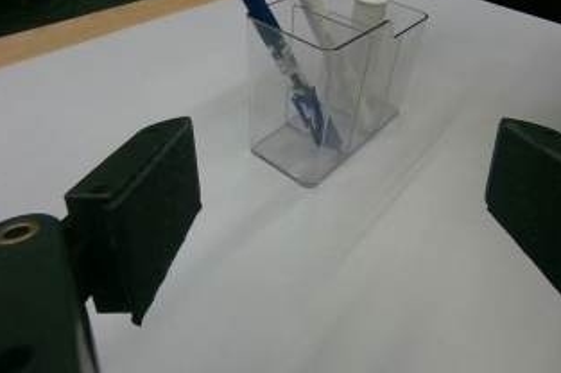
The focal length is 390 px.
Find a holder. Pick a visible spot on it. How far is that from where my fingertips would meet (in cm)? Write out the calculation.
Where the fingertips would meet: at (349, 164), depth ≈ 11.2 cm
Holder: at (310, 128), depth ≈ 23.9 cm
Forward = object depth - fingertip depth = 23.9 - 11.2 = 12.7 cm
Right of the fingertips ≈ -1.2 cm
Down from the fingertips ≈ -2.0 cm
Distance = √(forward² + right² + down²) = √(12.7² + (-1.2)² + (-2.0)²) = 12.9 cm
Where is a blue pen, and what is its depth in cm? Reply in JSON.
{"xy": [305, 103], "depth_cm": 22.8}
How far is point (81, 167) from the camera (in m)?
0.262
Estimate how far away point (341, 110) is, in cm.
24.0
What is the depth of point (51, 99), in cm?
31.1
